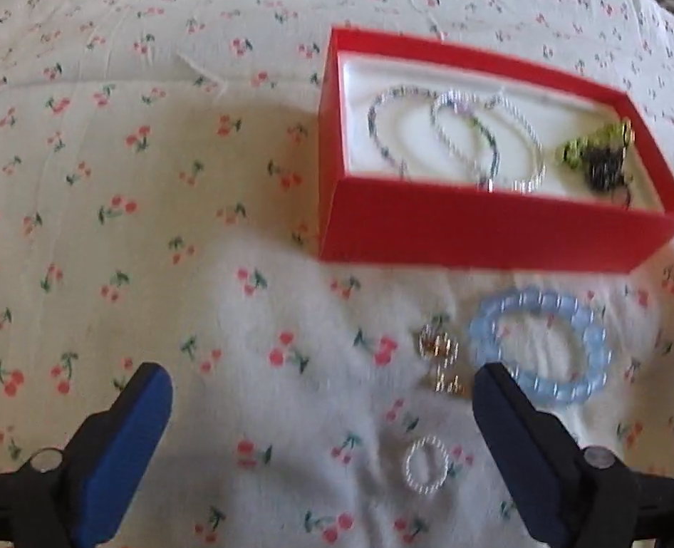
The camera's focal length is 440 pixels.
Which one is deeper in the image, the surface at (79, 134) or the surface at (556, 12)? surface at (556, 12)
Between the red jewelry box at (487, 233) and the surface at (79, 134), how far is it? Answer in inches. 7.9
Where along the depth axis is the surface at (102, 208), counting from the camera? Answer in inches. 6.8
What distance separates the red jewelry box at (487, 233) from the camera? Answer in inches. 6.6
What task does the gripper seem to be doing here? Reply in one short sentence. It seems to be sorting jewelry, perhaps putting pieces into a box or taking them out.
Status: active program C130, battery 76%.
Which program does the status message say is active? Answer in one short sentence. The active program is C130.
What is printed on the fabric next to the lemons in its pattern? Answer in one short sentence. The fabric has no lemons; its print is of small red cherries with green leaves.
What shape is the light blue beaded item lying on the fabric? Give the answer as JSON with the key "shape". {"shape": "ring"}
